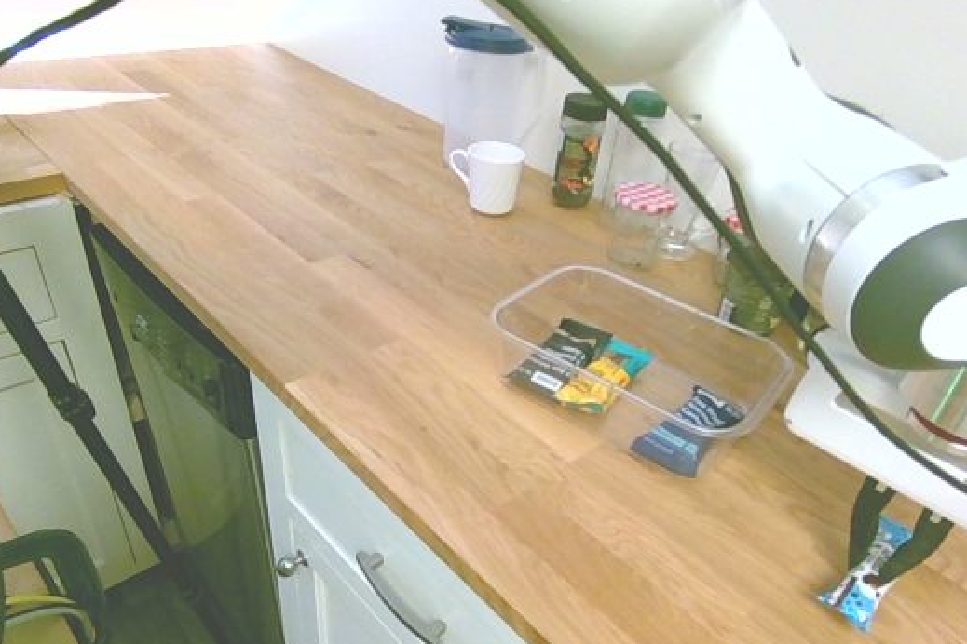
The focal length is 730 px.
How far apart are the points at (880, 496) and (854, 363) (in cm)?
10.1
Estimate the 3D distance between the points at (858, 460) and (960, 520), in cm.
6.9
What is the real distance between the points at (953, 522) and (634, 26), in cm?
40.3
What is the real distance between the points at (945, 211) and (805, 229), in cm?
6.9
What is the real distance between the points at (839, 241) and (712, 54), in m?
0.109
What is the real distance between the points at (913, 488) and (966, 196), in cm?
22.4
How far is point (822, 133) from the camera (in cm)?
39.7
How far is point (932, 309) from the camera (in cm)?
32.7
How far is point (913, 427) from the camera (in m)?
0.464
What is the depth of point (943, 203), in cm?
32.5
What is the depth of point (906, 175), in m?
0.348
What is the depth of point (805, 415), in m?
0.517
